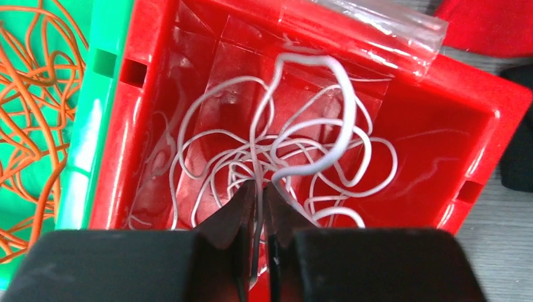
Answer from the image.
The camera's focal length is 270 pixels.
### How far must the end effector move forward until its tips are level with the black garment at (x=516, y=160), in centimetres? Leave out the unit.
1.6

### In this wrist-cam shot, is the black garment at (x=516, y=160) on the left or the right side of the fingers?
right

